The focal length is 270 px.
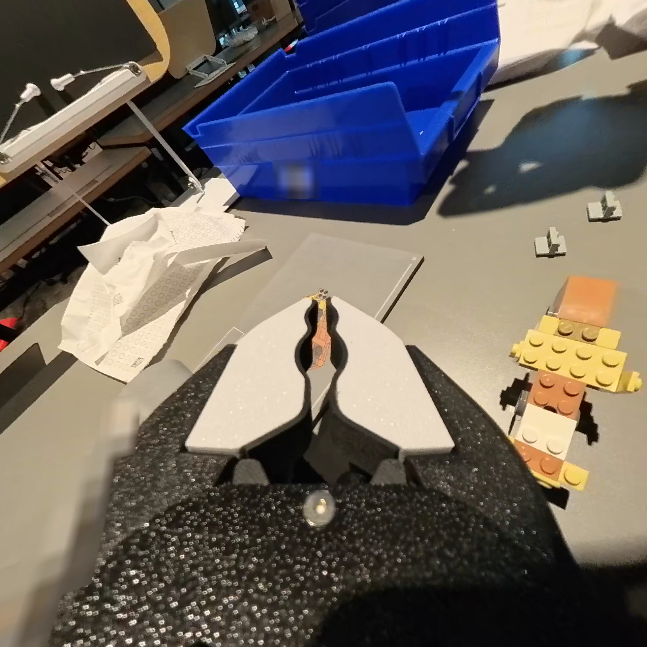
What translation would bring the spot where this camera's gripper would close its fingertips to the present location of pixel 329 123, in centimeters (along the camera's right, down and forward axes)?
(0.6, -15.5, 8.2)

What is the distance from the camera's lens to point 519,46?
11.78 inches

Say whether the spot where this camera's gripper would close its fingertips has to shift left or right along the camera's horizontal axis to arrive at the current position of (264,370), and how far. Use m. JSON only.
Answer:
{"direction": "left", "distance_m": 0.018}

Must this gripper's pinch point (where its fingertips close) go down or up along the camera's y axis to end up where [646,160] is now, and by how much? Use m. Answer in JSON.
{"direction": "up", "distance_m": 0.109}

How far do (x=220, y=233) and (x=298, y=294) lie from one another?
6.37 inches

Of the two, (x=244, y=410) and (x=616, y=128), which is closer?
(x=244, y=410)

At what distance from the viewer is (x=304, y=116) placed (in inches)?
9.09

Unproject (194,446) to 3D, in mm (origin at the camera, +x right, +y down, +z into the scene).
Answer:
(-30, 29, 63)

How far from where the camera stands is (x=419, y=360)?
0.089m

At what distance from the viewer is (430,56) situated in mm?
312

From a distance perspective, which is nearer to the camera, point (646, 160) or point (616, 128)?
point (646, 160)

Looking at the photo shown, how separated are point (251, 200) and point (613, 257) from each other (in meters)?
0.388

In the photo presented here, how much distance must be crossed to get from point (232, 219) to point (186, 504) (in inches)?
13.99

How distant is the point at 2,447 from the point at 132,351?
6.58 inches

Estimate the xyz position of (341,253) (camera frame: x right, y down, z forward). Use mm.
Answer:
(17, -66, 257)

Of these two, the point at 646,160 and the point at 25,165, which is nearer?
the point at 646,160

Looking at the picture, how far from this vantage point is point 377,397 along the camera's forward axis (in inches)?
2.96

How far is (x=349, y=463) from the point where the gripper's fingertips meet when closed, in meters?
0.095

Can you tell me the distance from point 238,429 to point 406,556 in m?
0.043

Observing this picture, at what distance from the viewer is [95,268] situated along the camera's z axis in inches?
12.56

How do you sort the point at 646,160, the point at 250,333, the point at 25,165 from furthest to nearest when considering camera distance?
the point at 25,165 → the point at 646,160 → the point at 250,333

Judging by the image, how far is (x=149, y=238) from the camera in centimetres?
31.1

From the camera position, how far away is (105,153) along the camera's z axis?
1.602 m

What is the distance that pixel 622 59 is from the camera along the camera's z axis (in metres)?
0.272

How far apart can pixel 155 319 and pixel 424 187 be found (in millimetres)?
310

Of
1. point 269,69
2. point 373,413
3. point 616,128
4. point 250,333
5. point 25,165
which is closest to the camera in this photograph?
point 373,413

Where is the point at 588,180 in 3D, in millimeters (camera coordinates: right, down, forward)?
(203, -109, 207)
